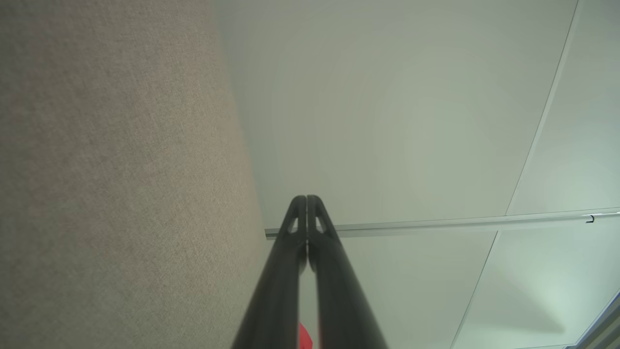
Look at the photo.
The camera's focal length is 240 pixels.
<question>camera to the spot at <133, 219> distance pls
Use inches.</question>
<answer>6.9</answer>
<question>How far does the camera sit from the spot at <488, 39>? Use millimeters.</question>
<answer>609</answer>
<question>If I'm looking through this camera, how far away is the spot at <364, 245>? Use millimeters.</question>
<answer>1008</answer>
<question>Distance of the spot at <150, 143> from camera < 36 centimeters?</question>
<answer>Yes</answer>
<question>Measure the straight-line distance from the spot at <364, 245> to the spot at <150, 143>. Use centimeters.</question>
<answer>93.5</answer>
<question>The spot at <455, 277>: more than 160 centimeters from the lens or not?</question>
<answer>No</answer>
